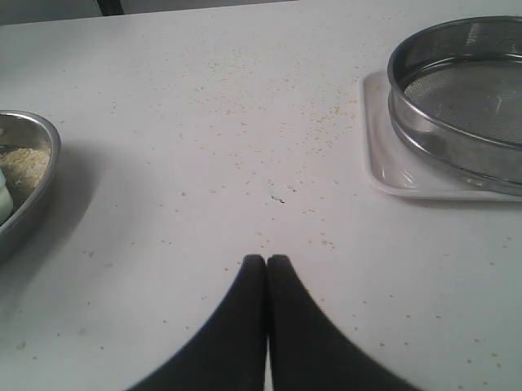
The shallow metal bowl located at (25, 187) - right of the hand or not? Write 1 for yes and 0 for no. 0
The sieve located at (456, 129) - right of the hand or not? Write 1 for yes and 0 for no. 1
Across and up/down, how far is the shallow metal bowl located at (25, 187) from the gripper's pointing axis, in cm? 21.0 centimeters to the left; 6.3 centimeters down.
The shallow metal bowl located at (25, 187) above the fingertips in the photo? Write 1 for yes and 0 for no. 1.
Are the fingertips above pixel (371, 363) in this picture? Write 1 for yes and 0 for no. 1.
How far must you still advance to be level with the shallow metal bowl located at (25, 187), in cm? 23.4 centimeters.
